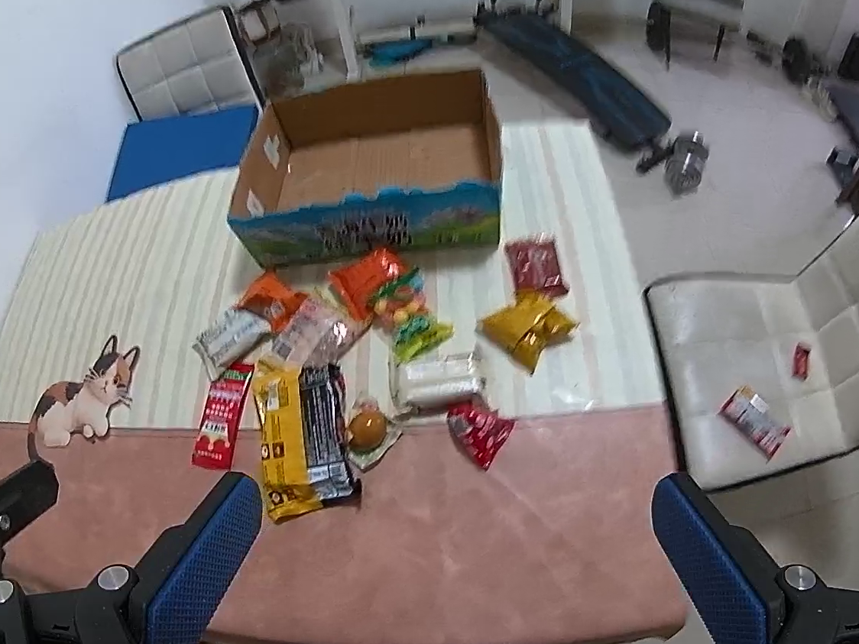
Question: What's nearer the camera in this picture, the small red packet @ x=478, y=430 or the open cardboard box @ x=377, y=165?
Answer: the small red packet

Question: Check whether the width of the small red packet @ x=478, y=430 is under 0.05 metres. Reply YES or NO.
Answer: NO

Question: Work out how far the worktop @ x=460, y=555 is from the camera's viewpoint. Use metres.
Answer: 0.404 metres

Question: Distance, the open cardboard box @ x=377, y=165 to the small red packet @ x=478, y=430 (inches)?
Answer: 15.7 inches

